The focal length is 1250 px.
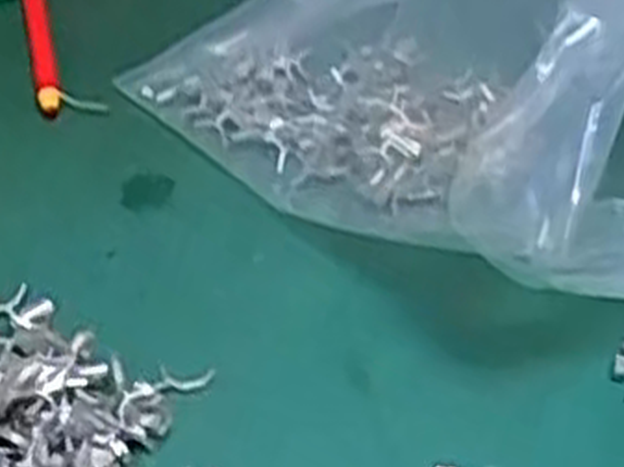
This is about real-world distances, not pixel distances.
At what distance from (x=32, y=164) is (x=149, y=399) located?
135mm

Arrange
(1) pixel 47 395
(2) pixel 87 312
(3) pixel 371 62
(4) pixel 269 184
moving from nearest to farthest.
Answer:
1. (1) pixel 47 395
2. (2) pixel 87 312
3. (4) pixel 269 184
4. (3) pixel 371 62

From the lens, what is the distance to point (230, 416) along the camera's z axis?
390mm

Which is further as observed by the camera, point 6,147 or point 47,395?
point 6,147

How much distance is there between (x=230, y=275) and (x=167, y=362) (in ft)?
0.15

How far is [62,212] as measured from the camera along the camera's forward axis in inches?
18.32

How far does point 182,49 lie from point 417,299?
0.562 feet

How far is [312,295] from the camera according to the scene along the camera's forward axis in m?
0.43

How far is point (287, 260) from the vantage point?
17.37 inches

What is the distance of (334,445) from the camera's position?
386 millimetres

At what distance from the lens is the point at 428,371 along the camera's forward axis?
406 millimetres

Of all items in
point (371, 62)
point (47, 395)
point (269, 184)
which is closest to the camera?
point (47, 395)

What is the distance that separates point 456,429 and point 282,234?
4.10 inches

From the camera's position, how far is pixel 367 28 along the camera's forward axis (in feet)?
1.69

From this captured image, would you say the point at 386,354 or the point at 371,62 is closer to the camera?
the point at 386,354

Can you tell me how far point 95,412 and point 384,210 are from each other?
0.13 metres

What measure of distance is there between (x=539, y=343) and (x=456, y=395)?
0.04 meters

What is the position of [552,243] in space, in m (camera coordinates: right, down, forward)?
(0.068, 0.003, 0.354)

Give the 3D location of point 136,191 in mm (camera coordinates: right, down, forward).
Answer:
(-67, -16, 474)

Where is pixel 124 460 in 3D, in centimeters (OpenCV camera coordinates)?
(-5.6, 6.8, 37.3)

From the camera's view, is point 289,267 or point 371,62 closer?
point 289,267

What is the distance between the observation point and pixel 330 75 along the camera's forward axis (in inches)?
19.88

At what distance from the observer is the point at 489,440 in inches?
15.10
